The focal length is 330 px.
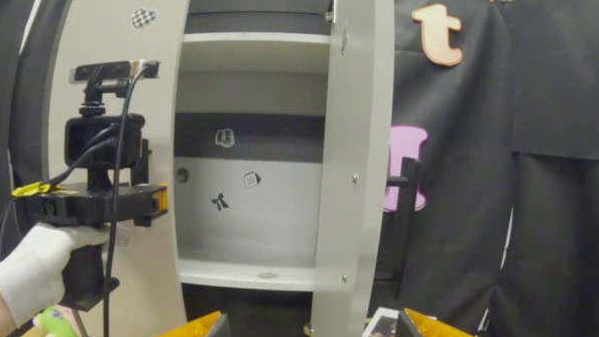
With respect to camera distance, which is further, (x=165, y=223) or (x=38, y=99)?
(x=38, y=99)

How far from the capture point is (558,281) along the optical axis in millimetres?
799

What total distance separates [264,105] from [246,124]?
2.82 inches

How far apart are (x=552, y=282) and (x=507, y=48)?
102.3cm

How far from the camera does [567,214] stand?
2.645ft

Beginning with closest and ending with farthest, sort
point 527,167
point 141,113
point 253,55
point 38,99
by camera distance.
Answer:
1. point 141,113
2. point 253,55
3. point 38,99
4. point 527,167

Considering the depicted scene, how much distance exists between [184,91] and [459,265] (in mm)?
1166

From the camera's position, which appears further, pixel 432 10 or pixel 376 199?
pixel 432 10

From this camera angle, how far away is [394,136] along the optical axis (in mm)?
1012

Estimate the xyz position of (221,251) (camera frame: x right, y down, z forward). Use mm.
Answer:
(-200, 237, 778)

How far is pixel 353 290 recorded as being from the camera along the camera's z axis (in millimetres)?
247

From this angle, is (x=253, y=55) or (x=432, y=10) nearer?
(x=253, y=55)

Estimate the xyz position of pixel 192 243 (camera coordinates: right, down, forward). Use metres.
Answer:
(-0.298, 0.230, 0.834)

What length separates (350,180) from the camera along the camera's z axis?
293 mm

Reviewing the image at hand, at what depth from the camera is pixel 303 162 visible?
32.53 inches

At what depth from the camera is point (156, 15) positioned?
440mm

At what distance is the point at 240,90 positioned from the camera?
78.9cm

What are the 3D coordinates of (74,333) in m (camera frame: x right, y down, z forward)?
(-0.600, 0.470, 0.585)

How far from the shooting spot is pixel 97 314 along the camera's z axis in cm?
50.5

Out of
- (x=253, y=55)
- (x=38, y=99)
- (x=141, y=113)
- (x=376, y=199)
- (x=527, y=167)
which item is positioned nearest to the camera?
(x=376, y=199)

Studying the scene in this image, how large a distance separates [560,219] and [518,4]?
96.5cm

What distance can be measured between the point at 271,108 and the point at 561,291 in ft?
3.862

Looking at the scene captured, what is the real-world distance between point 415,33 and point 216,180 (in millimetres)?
872
